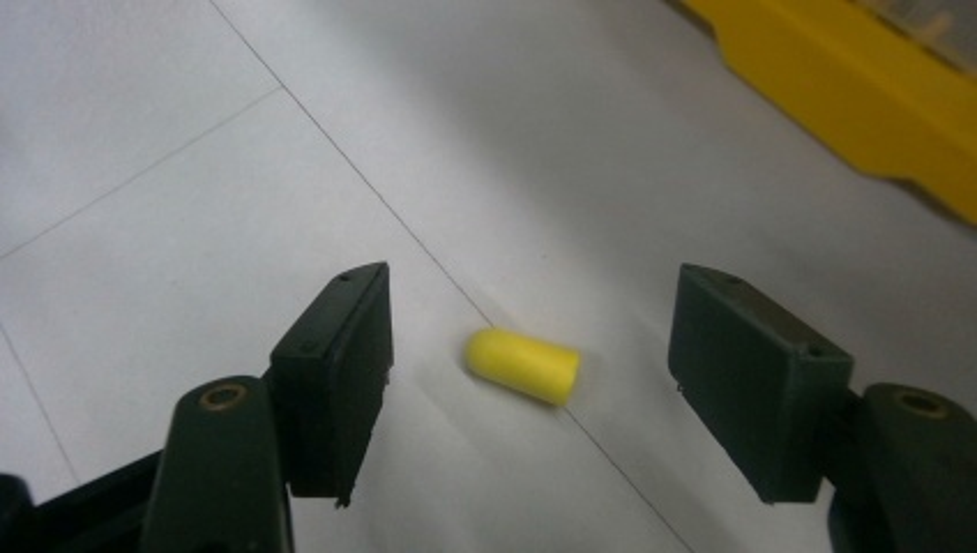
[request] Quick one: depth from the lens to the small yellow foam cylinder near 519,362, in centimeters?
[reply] 10.6
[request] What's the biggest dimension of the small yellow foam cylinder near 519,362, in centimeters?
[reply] 2.4
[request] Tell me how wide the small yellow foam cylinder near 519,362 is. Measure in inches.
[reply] 0.4
